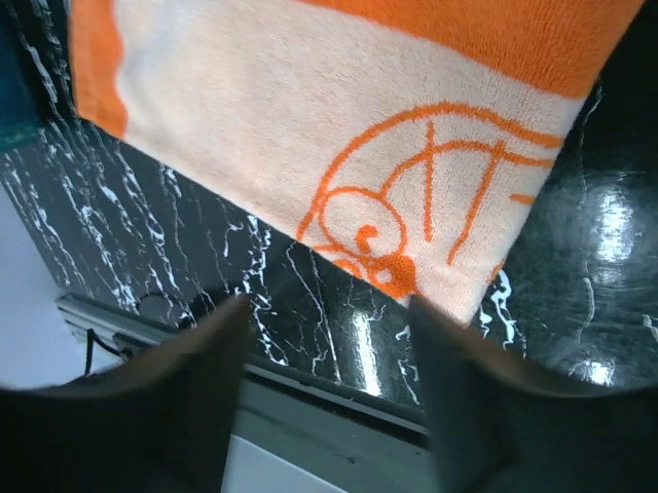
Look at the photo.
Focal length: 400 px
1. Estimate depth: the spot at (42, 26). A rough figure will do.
Approx. 0.36 m
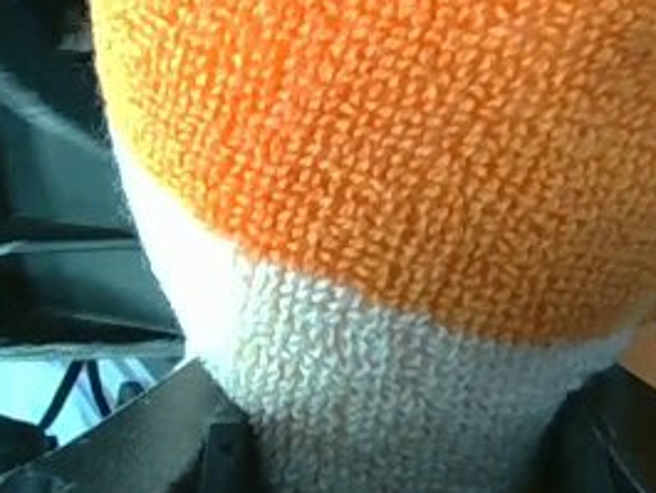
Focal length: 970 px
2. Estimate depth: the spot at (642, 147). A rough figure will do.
Approx. 0.08 m
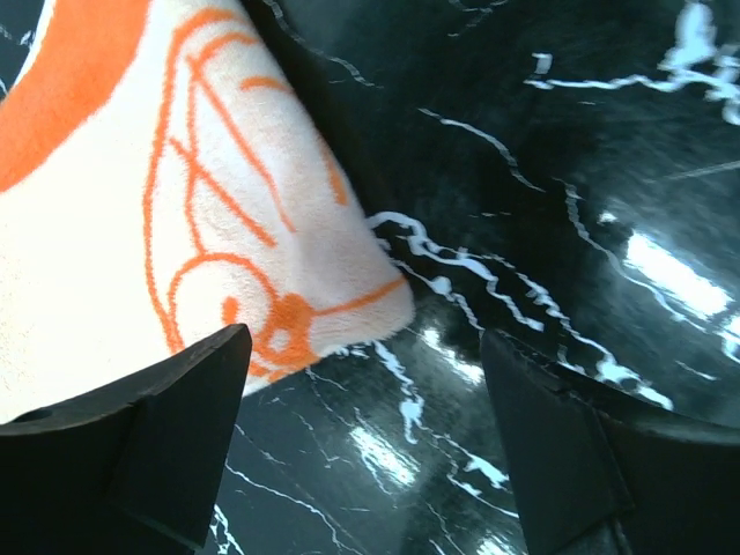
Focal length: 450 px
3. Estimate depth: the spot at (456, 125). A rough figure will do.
Approx. 0.17 m
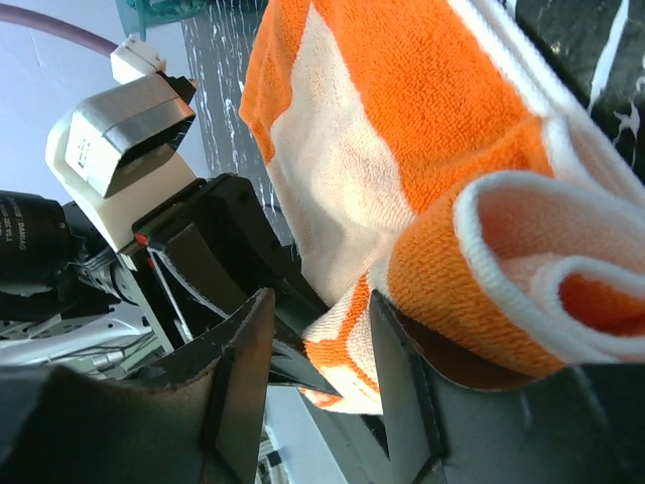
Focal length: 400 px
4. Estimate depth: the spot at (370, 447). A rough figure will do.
Approx. 0.31 m
